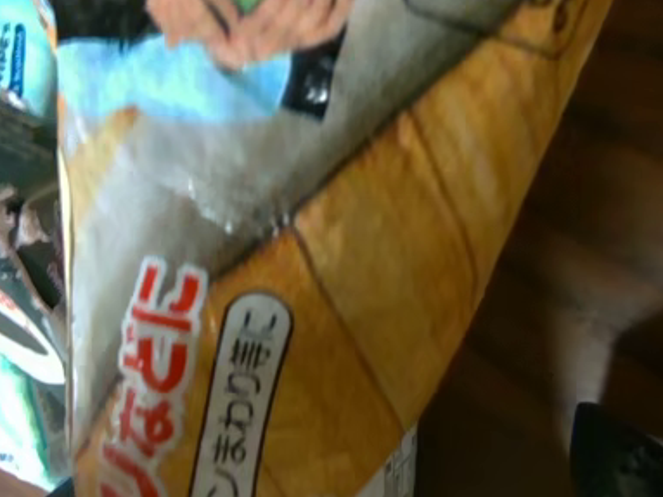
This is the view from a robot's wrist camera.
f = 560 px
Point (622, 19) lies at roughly 3.4 inches from the camera.
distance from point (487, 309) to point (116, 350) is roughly 2.8 inches
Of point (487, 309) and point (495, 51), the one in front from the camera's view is point (495, 51).
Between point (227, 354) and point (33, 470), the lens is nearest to point (227, 354).
